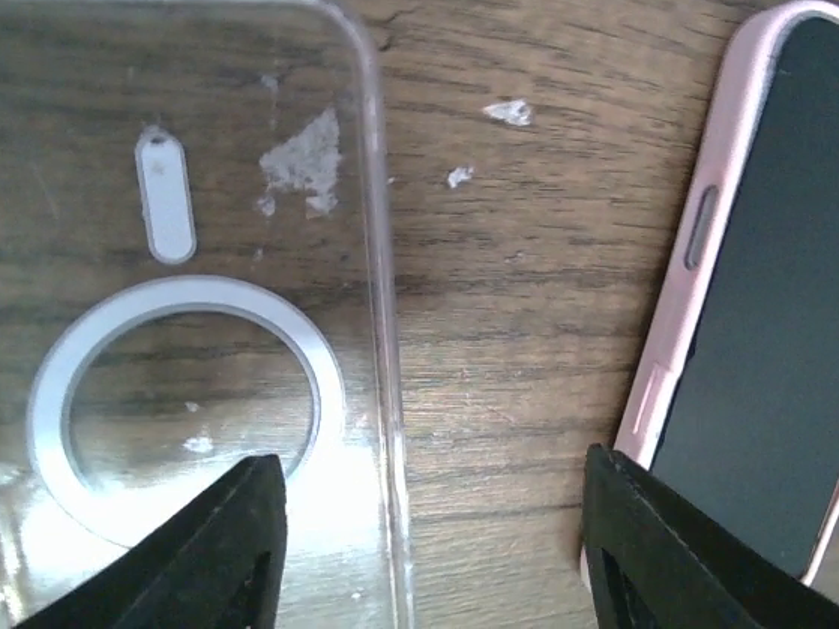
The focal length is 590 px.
How far forward is the pink-cased phone, measured from the fingertips along where the gripper points?
A: 14 cm
B: 6 cm
C: 9 cm
B: 6 cm
Would the tool's pointing direction hit within 5 cm of the pink-cased phone?
A: No
B: Yes
A: No
